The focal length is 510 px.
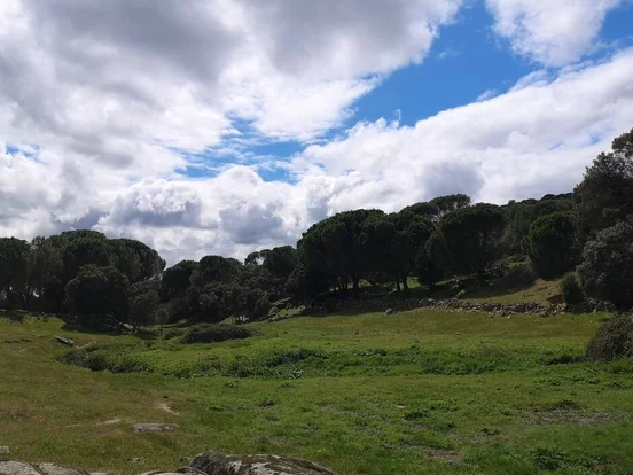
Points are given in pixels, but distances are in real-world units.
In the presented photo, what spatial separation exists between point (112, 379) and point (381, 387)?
56.8 feet

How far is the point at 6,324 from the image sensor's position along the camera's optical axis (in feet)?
236

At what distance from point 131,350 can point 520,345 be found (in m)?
34.5

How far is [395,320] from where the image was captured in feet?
206

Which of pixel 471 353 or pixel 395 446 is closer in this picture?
pixel 395 446

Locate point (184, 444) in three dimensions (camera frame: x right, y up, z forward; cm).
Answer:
(-434, -679, 1682)

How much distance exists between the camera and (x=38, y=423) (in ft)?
63.3

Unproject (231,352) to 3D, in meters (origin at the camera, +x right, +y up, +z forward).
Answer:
(-6.66, -9.00, 40.05)

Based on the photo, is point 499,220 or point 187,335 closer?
point 187,335

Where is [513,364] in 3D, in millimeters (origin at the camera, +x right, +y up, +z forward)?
(11943, -7704, 31139)

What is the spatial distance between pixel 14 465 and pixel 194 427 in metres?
8.52

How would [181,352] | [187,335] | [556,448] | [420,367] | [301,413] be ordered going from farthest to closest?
[187,335]
[181,352]
[420,367]
[301,413]
[556,448]

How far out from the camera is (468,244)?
251 feet

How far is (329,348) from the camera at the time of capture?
129ft

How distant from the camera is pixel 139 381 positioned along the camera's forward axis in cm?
3237

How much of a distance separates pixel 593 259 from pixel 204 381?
3479 cm

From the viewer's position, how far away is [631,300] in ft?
142

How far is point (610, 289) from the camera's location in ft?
143

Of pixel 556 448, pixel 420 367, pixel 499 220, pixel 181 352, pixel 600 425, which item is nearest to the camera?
pixel 556 448

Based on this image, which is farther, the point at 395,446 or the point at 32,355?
the point at 32,355

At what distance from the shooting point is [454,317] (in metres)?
59.0

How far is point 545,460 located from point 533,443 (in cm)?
170

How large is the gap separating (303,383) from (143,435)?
13.6 meters
